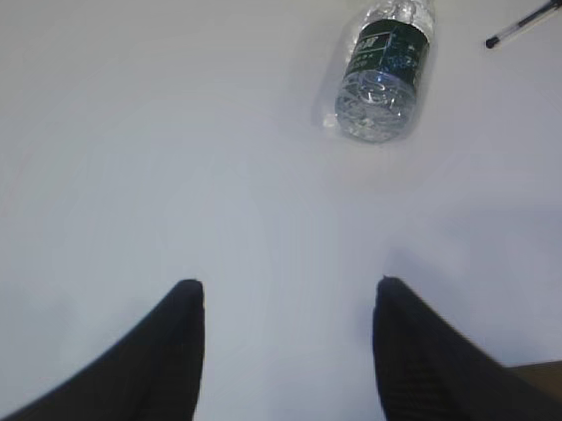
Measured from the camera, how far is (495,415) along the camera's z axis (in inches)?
2.66

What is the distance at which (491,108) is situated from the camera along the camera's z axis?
0.421m

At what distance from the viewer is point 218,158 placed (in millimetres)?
418

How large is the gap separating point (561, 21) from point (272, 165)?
0.306m

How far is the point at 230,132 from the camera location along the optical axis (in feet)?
1.403

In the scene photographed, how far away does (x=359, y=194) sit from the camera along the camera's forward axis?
39.6 cm

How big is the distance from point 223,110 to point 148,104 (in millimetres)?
70

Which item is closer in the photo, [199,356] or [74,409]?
[74,409]

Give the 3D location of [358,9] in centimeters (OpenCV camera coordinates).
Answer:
(7.7, -19.8, 47.6)

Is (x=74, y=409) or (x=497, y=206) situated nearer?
(x=74, y=409)

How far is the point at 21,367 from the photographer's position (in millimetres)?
360

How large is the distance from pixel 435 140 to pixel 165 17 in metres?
0.292

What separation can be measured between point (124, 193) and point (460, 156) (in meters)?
0.280

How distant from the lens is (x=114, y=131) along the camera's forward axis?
436 millimetres

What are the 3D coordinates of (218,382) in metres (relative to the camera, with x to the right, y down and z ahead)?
(-0.043, 0.118, 0.347)

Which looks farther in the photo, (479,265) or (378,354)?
(479,265)

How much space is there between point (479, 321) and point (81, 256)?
302 mm

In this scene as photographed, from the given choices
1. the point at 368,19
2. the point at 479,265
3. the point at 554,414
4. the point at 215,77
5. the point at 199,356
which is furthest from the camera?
the point at 215,77

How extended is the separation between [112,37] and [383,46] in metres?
0.272

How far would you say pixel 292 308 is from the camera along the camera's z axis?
1.192 feet

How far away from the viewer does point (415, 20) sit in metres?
0.398

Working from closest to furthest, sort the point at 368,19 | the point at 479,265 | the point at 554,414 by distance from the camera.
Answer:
the point at 554,414
the point at 479,265
the point at 368,19

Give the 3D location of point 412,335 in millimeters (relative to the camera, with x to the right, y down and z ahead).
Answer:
(24, 23, 91)
